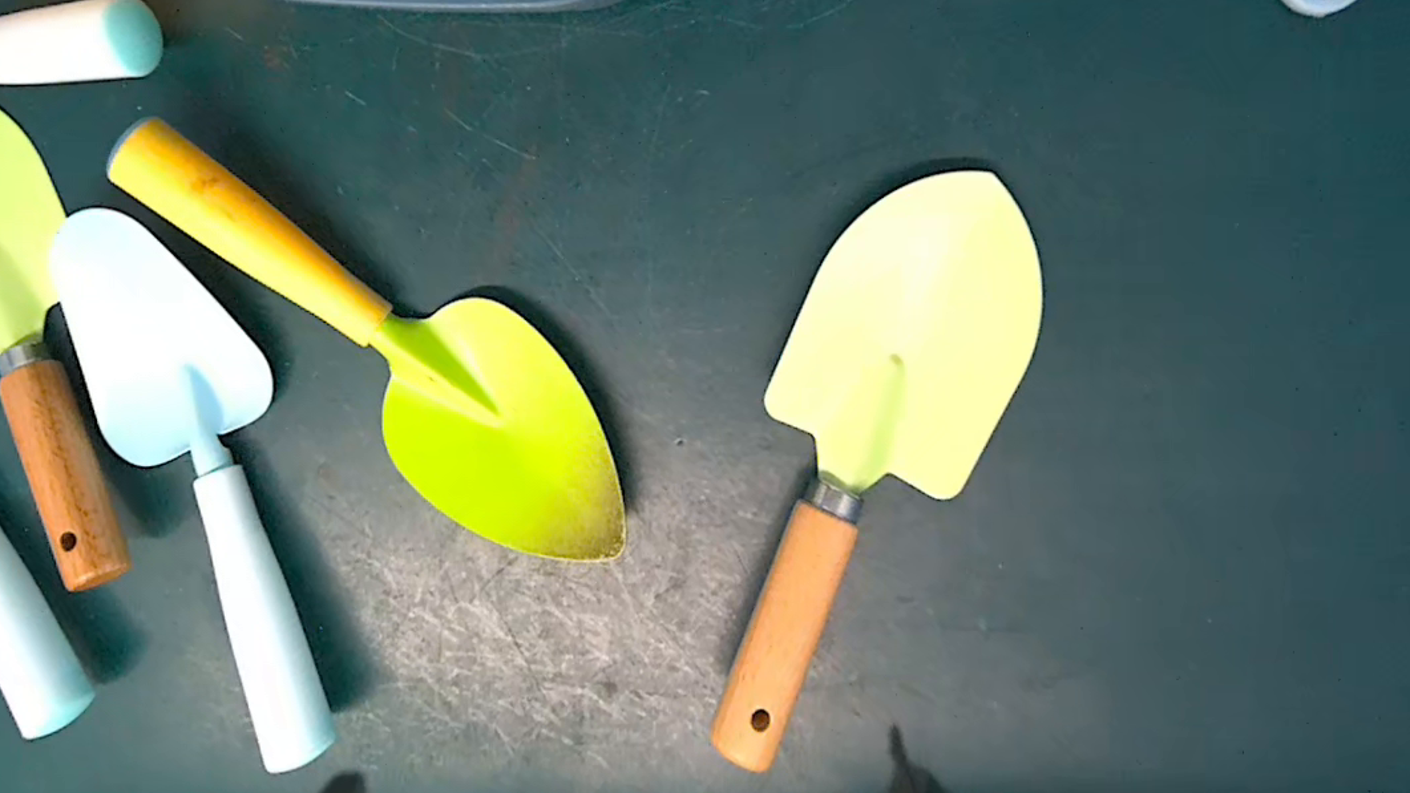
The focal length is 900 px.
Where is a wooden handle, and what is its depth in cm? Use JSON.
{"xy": [56, 446], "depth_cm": 33.1}
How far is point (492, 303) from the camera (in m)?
0.318
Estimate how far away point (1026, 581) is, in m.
0.304
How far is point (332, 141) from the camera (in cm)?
32.5
